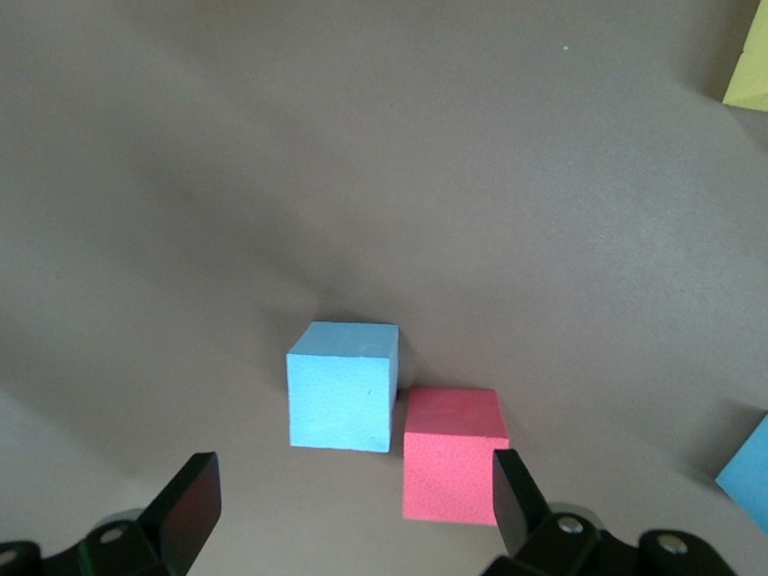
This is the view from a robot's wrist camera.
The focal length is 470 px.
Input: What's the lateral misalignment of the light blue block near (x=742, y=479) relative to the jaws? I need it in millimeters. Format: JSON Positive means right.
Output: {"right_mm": 242}
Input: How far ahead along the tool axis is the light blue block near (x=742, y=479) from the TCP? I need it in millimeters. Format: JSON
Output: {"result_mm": 124}
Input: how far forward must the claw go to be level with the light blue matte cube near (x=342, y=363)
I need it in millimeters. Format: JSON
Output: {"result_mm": 85}
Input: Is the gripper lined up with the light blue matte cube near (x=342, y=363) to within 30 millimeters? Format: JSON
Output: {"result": true}
